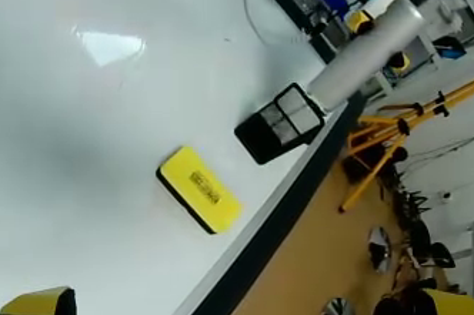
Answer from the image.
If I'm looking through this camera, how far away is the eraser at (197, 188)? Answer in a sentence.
In camera coordinates, the eraser at (197, 188) has a depth of 35.6 centimetres.
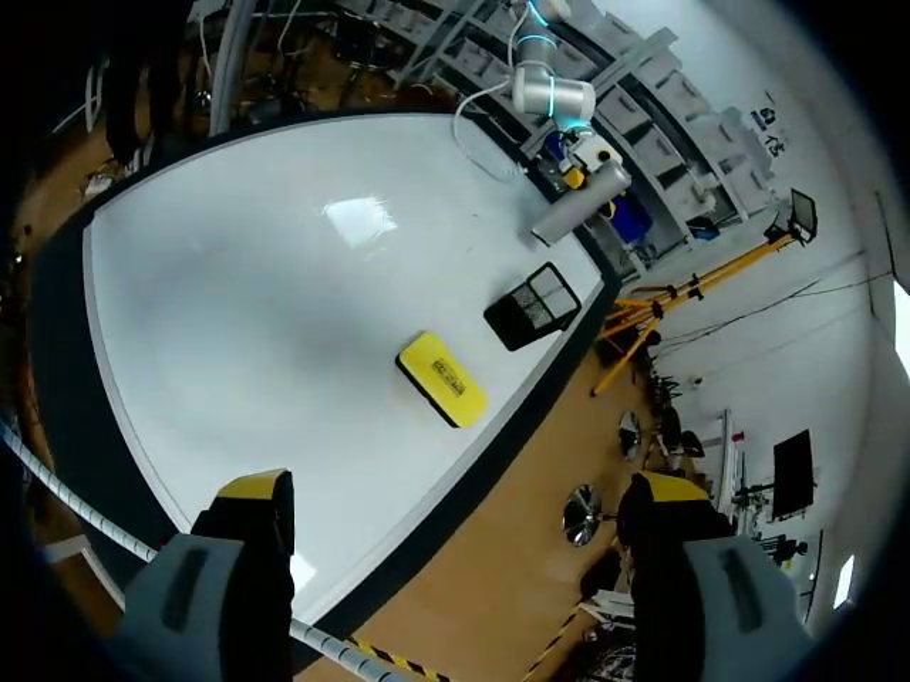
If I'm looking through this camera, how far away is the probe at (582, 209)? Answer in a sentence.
In camera coordinates, the probe at (582, 209) has a depth of 39.5 centimetres.
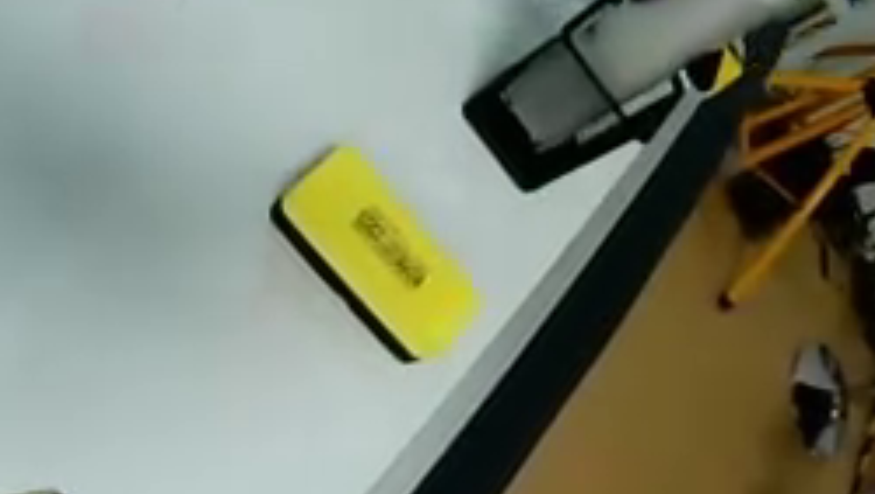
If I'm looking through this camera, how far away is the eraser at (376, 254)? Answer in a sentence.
In camera coordinates, the eraser at (376, 254) has a depth of 35.7 centimetres.
